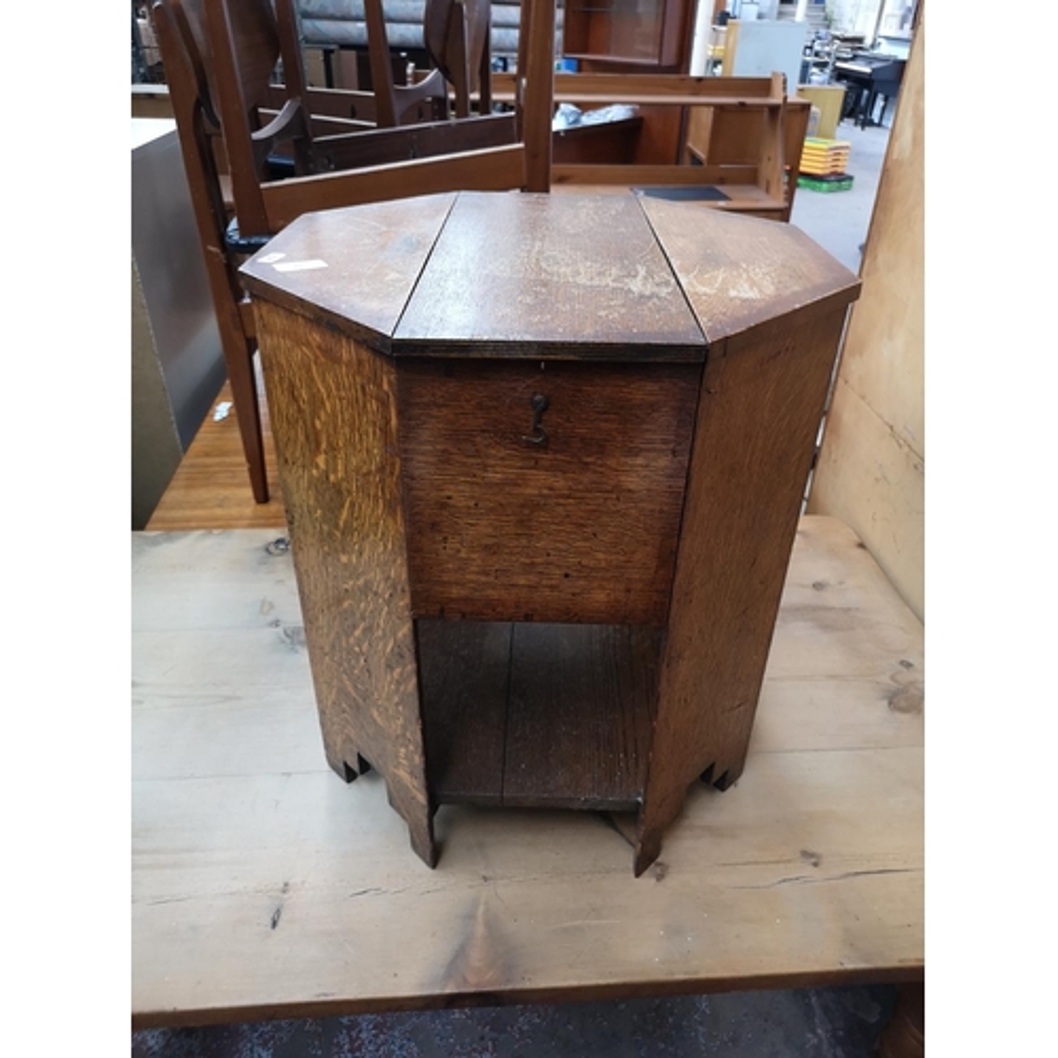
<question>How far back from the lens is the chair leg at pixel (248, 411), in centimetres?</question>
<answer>141.4 centimetres.</answer>
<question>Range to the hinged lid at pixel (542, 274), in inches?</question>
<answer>32.4 inches.</answer>
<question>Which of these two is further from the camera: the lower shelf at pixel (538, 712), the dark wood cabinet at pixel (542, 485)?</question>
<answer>The lower shelf.</answer>
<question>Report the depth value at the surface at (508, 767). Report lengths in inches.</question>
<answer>39.3 inches.</answer>
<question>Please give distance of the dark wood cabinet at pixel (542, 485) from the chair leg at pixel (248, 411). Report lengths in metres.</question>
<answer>0.747 metres.</answer>
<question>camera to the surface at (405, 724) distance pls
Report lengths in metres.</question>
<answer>0.908 metres.</answer>
